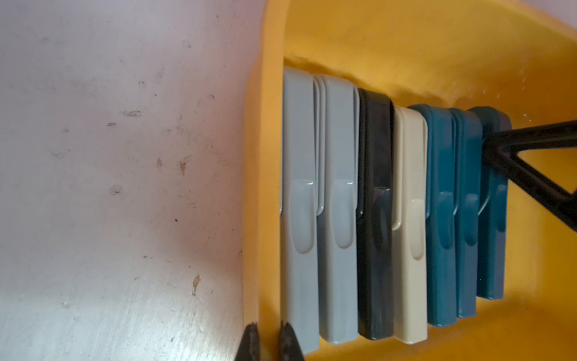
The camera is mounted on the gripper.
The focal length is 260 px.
The depth of point (364, 331) is fifteen centimetres.
In camera coordinates, point (392, 316) has a depth of fifteen centimetres.
From point (364, 331) to point (443, 311) it is six centimetres.
Between point (443, 311) and point (99, 163), the one more in the foreground is point (99, 163).
In camera coordinates, point (266, 227) has a depth of eight centimetres.
In camera coordinates, point (494, 16) has a depth of fifteen centimetres.
From the lens, point (498, 199) is about twenty centimetres away.
The vector from point (392, 316) to point (99, 163) has a length of eighteen centimetres.
